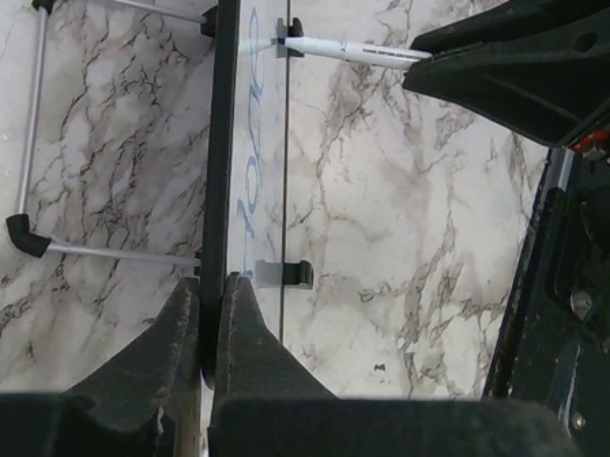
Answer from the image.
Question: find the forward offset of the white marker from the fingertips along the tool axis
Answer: Still 16.0 cm.

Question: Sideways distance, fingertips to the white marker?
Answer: Roughly 6.8 cm right for the white marker.

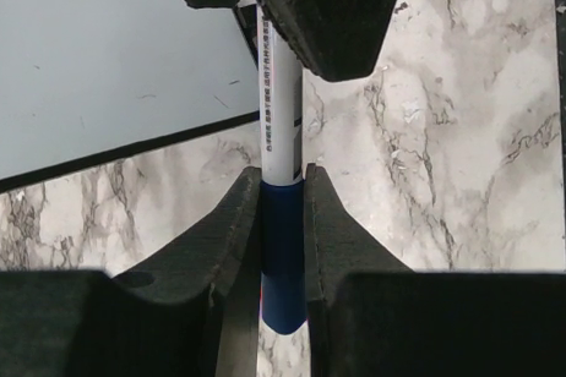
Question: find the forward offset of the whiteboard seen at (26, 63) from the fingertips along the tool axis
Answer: Still 10.4 cm.

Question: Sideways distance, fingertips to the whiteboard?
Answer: Roughly 13.1 cm left for the whiteboard.

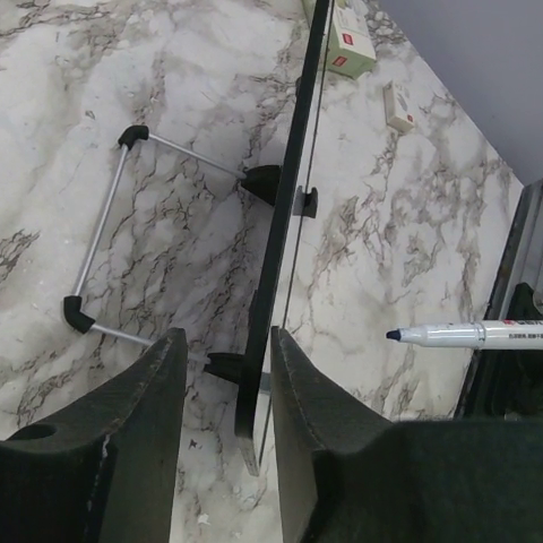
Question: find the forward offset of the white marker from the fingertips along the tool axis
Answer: Still 0.8 cm.

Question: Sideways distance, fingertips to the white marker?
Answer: Roughly 8.8 cm right for the white marker.

